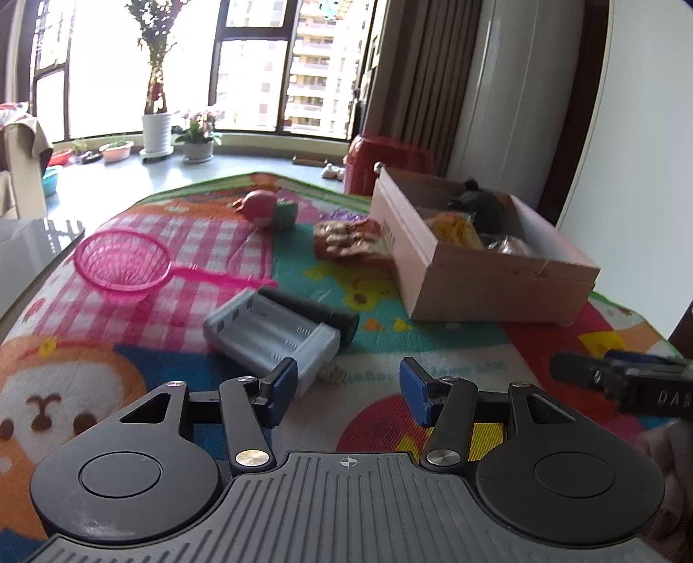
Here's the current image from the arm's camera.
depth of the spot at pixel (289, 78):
2.484 m
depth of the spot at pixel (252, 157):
2.610 m
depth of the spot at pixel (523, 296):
0.250 m
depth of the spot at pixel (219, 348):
0.187 m
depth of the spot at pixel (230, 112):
2.634 m
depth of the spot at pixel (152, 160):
2.360 m
